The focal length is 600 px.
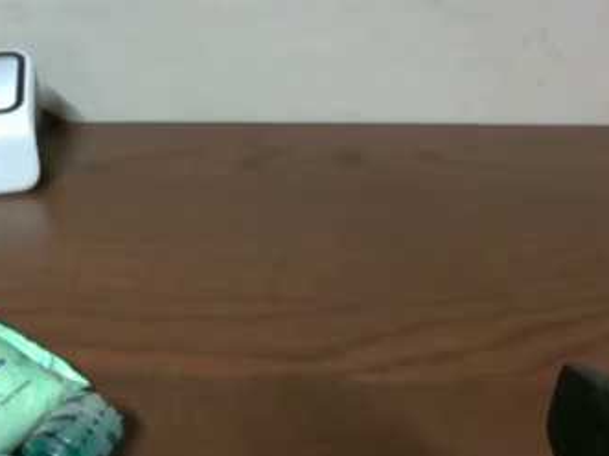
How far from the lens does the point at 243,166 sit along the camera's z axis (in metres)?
0.523

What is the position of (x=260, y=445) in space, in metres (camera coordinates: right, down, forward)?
(-0.022, 0.104, 0.288)

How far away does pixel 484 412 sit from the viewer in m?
0.316

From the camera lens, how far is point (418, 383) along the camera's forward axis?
33.0 centimetres

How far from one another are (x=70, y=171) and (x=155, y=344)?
0.232m

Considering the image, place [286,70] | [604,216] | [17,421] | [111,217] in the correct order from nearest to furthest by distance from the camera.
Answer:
1. [17,421]
2. [111,217]
3. [604,216]
4. [286,70]

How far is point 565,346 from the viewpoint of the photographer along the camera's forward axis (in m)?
0.363

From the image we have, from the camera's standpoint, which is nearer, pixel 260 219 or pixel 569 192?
pixel 260 219

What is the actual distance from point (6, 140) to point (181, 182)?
14.1 cm

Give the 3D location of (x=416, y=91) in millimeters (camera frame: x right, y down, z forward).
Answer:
(109, -136, 603)

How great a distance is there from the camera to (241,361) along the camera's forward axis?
332 mm

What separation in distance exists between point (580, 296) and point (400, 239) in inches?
4.71

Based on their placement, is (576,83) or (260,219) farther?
(576,83)

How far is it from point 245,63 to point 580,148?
329mm

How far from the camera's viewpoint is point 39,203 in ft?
1.488

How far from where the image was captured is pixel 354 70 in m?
0.585

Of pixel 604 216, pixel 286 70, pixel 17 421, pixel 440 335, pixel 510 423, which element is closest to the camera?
pixel 17 421

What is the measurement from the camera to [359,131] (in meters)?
0.601

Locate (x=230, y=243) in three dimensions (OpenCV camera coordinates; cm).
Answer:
(-5.3, 1.1, 42.4)

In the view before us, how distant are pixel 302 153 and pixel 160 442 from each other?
12.72 inches

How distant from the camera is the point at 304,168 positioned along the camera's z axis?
20.68 inches

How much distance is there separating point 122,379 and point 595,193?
41.1 cm
